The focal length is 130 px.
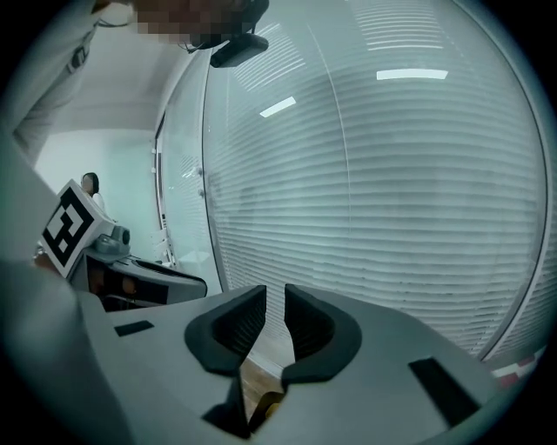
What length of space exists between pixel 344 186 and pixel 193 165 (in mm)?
708

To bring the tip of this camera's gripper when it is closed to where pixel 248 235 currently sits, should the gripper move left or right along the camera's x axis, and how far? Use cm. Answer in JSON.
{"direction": "left", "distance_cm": 9.2}

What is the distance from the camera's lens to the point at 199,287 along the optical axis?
0.412ft

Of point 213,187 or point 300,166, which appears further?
point 213,187

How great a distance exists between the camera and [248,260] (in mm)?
476

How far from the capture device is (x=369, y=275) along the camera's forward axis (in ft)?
0.788

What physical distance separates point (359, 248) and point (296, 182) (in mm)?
205

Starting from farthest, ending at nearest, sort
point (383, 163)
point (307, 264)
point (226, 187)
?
point (226, 187)
point (307, 264)
point (383, 163)

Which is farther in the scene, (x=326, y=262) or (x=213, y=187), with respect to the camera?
(x=213, y=187)

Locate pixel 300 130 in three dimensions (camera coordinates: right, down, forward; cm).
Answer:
(5.6, -21.3, 27.1)

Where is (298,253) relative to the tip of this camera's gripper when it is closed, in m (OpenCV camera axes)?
(0.063, 0.034, 0.234)

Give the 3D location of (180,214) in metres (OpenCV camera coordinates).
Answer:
(-0.690, -0.048, 0.815)

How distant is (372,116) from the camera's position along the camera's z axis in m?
0.178

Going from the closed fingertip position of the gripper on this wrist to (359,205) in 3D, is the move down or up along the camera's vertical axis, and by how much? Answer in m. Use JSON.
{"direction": "up", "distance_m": 0.084}

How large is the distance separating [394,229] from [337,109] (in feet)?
0.886

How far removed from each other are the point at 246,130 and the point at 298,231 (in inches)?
13.78

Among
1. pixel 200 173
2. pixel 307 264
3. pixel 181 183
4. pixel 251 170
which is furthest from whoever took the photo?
pixel 181 183

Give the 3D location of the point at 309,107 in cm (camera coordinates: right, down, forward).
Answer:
(7.5, -26.5, 24.4)

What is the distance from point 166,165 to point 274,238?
1.275 m

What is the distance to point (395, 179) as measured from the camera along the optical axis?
18.5cm

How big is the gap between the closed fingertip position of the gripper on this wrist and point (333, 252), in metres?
0.224

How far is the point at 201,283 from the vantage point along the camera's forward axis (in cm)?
13.2

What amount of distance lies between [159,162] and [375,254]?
1769 millimetres

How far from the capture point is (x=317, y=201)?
286 millimetres

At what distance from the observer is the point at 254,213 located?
0.407m

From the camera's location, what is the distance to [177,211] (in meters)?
0.845
